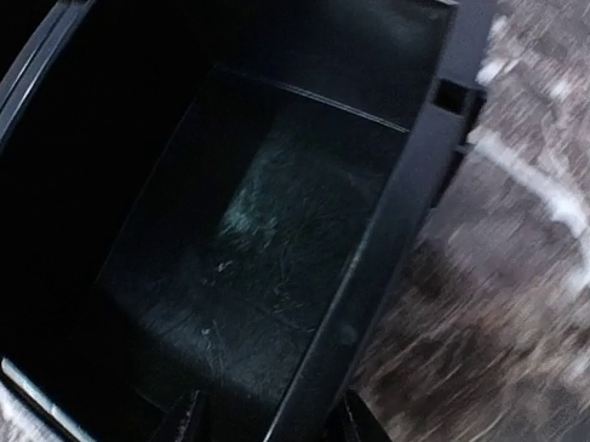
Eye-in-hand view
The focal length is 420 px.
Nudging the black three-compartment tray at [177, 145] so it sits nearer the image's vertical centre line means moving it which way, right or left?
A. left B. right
B
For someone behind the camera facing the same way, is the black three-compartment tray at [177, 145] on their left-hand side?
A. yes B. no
A
